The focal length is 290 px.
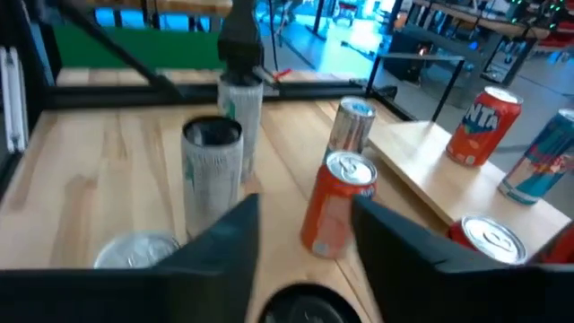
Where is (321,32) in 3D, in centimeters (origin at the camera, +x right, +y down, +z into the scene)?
(59.4, -205.2, 475.6)

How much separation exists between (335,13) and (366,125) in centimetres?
509.5

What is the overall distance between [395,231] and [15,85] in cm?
57.6

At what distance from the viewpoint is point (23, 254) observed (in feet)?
0.988

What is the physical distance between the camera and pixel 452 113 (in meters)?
2.977

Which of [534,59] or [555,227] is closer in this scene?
[555,227]

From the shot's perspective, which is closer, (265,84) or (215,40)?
(265,84)

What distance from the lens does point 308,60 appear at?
3589 millimetres

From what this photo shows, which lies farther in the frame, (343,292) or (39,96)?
(39,96)

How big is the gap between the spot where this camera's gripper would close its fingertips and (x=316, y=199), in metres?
0.214

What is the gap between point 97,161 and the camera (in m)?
0.429

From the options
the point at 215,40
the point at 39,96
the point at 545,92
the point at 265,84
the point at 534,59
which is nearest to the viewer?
the point at 39,96

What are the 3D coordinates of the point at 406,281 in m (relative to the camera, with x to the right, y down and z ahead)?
(0.029, 0.029, 0.069)

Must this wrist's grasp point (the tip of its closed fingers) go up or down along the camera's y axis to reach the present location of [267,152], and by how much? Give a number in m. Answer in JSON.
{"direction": "up", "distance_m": 0.028}

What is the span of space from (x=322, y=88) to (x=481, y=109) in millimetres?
389

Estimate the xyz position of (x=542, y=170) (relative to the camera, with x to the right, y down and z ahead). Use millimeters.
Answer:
(353, 18, 395)

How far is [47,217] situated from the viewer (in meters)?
0.339

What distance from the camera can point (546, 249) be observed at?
0.303m

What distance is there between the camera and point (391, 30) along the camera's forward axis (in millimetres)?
4441

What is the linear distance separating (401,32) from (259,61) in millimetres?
3465

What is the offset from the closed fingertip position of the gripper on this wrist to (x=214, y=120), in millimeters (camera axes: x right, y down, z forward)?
(-78, -55, 171)

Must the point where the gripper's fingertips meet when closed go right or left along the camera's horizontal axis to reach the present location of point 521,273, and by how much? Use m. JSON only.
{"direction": "right", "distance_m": 0.022}

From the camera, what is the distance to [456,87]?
3.361m

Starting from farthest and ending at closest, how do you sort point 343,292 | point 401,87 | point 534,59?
point 534,59 > point 401,87 > point 343,292

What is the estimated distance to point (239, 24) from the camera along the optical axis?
548 mm

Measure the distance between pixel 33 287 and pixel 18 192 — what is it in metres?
0.446

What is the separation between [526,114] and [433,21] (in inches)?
60.12
